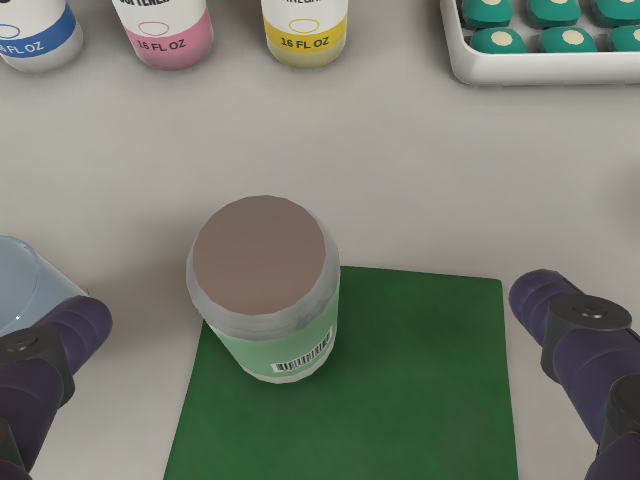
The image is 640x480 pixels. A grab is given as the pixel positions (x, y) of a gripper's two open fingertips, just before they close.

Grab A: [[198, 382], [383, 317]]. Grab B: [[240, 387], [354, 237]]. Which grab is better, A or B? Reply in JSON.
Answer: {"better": "B", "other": "slips"}

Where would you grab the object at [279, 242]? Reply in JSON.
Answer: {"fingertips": [[174, 317], [359, 261]]}

